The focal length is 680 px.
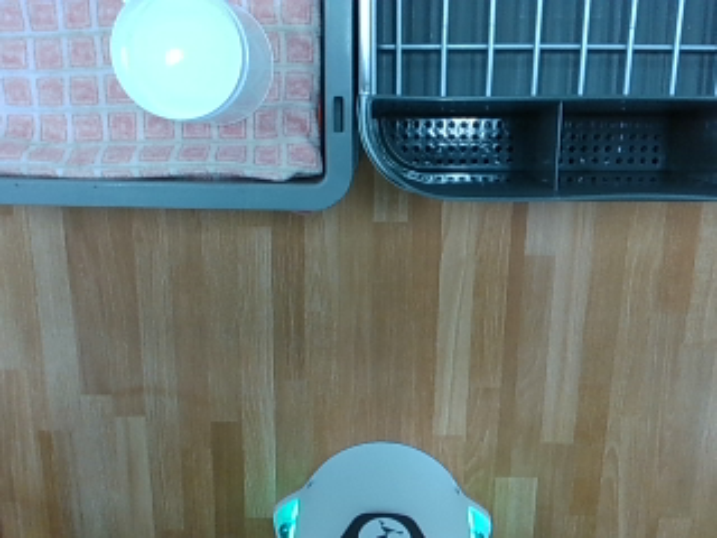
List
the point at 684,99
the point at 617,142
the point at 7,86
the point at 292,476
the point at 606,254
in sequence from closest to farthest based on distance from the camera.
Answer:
the point at 684,99, the point at 7,86, the point at 617,142, the point at 606,254, the point at 292,476

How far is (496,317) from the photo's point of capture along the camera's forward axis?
55.8 cm

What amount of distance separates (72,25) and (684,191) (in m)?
0.371

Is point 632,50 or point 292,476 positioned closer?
point 632,50

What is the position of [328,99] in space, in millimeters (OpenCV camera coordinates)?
(-24, -98, 399)

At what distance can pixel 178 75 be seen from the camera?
1.136 feet

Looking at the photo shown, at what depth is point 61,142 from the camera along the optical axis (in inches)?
16.89

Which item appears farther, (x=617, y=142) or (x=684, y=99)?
(x=617, y=142)

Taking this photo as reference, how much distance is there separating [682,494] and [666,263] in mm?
210

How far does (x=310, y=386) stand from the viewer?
57.5 centimetres

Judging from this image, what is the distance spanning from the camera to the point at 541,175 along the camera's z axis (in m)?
0.416

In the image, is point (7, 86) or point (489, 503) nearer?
point (7, 86)

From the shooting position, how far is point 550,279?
0.548 metres

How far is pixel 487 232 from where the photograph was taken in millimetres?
539

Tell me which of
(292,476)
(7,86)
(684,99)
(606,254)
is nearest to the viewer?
(684,99)

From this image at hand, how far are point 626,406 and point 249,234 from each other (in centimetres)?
34.2

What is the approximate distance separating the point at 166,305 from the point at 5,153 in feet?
0.598

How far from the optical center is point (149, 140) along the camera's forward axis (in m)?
0.424

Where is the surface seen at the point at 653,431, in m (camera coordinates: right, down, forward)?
(0.238, 0.137, 0.581)

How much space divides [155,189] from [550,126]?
0.234 metres

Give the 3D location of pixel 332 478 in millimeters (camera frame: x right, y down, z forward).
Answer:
(-30, 172, 562)

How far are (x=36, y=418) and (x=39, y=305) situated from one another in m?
0.102

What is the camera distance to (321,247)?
545 mm
